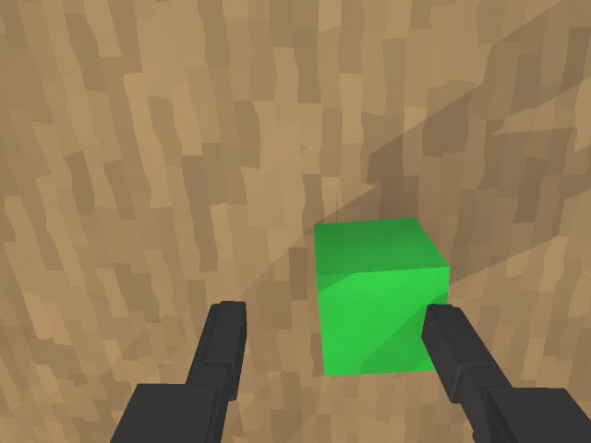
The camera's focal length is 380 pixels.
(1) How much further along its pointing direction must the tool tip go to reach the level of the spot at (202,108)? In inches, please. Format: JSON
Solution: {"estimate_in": 2.1}
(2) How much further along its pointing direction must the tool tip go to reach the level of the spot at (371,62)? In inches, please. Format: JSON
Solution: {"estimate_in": 2.0}
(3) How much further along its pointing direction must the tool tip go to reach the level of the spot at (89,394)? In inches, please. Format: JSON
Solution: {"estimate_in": 2.0}
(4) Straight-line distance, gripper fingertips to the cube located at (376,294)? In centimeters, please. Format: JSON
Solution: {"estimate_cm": 1.8}
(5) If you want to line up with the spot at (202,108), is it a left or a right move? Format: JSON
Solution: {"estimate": "left"}
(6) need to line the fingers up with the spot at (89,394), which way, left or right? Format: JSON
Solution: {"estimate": "left"}
